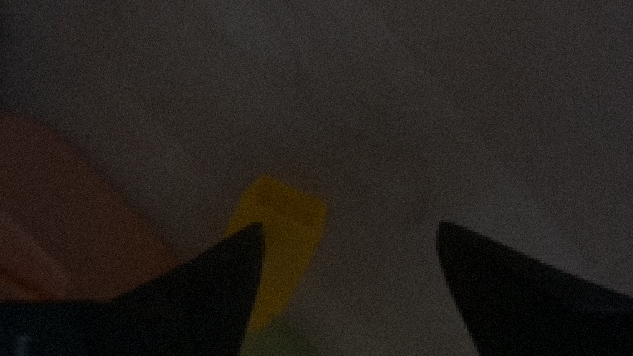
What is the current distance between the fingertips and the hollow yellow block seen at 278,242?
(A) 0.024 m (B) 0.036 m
A
